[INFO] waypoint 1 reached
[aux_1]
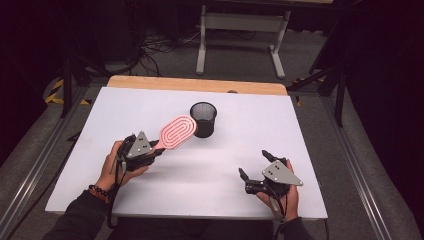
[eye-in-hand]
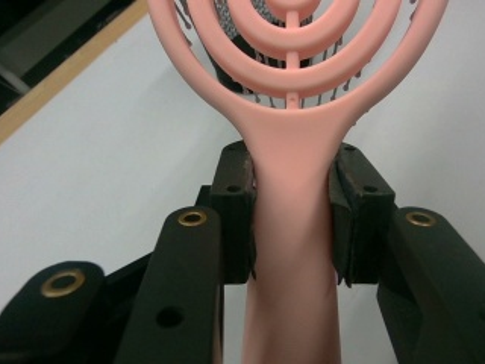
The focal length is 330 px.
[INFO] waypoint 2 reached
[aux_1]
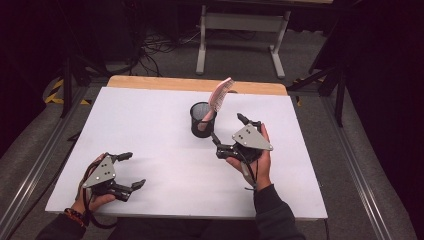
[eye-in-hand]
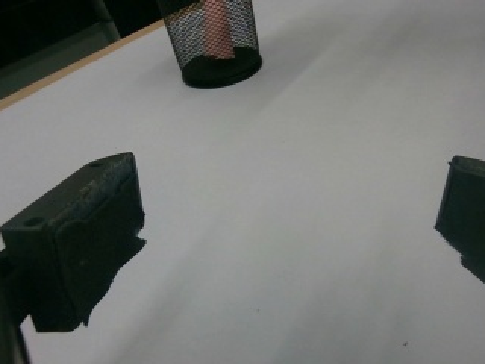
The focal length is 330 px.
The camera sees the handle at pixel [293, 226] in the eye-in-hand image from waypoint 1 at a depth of 80 mm.
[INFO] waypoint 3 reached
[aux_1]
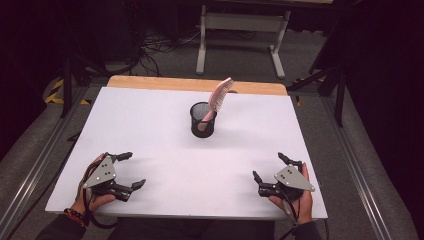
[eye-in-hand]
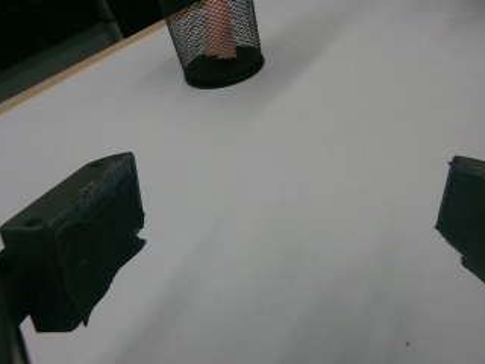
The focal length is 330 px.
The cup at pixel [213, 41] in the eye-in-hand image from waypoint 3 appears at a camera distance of 299 mm.
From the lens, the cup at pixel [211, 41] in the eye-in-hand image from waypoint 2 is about 298 mm away.
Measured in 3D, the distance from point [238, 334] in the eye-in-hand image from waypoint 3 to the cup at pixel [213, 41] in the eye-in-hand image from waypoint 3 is 250 mm.
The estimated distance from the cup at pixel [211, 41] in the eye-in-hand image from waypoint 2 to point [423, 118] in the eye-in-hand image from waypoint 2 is 191 mm.
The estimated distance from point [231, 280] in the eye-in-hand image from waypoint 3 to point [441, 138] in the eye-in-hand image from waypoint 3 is 157 mm.
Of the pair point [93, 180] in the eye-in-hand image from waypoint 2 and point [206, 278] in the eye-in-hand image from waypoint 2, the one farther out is point [206, 278] in the eye-in-hand image from waypoint 2.
